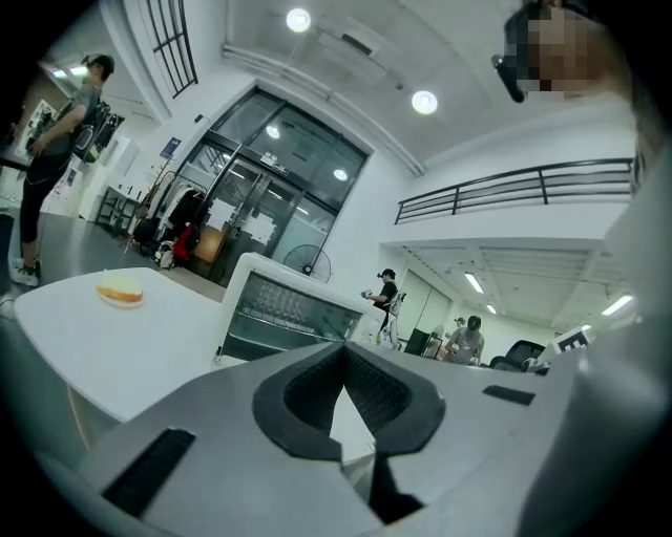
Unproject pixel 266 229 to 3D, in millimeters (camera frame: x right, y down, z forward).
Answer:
(-1437, -733, 2892)

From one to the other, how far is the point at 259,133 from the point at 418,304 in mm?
6280

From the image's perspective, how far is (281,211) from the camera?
2982 mm

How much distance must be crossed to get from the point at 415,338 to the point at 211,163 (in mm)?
6396

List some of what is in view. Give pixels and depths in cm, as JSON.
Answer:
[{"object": "toaster oven", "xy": [290, 308], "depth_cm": 57.0}]

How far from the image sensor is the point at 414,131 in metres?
2.920

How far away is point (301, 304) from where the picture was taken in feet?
1.933

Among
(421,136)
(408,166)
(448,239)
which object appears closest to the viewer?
(448,239)

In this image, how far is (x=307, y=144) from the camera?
3.135 metres

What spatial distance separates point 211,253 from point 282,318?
9.739 feet

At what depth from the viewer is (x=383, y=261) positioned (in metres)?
3.815

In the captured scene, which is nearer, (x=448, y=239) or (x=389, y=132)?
(x=448, y=239)

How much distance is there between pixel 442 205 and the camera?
281.5cm

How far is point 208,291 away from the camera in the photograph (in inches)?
85.49

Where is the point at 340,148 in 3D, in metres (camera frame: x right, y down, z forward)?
(0.023, -3.012, 3.484)

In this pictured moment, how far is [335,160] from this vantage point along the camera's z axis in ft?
11.344

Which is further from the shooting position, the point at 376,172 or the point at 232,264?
the point at 376,172

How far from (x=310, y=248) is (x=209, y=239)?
2.004 m
